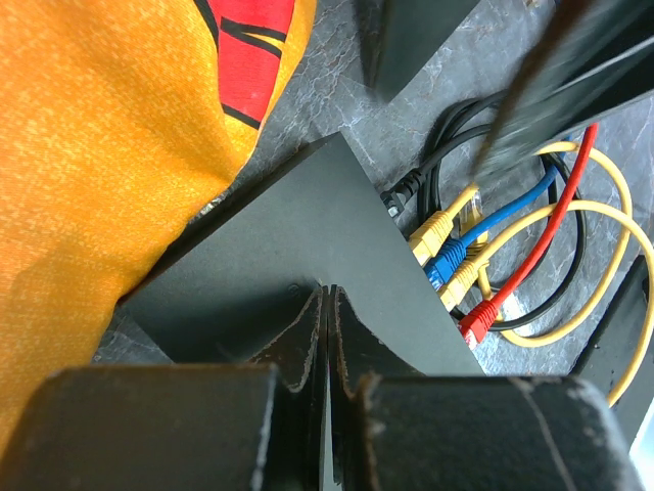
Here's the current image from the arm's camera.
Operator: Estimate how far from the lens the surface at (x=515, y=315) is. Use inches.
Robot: 10in
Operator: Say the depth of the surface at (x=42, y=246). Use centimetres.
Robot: 9cm
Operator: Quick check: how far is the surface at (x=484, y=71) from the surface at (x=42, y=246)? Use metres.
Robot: 0.24m
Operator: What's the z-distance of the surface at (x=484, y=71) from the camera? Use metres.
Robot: 0.24m
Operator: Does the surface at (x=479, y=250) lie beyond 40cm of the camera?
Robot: no
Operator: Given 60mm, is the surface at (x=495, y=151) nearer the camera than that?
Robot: no
